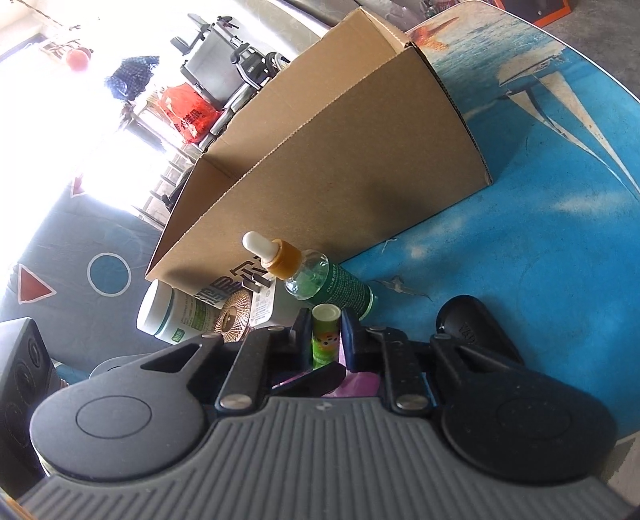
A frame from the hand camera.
How far from the camera would you say the surface at x=251, y=65 is? Answer: 134.0cm
Camera distance of the surface at x=408, y=391? Answer: 6.0cm
how about the black case at x=476, y=324, is it farther than 8cm from the camera
Answer yes or no. Answer: Yes
Please verify whether the lens is less than 39cm from the surface at x=365, y=237. Answer yes or no. Answer: Yes
How far from the camera would you say the surface at x=482, y=386 is? Answer: 5.8cm
how far the surface at x=337, y=171 from the black case at x=476, y=324 Answer: 12.2cm
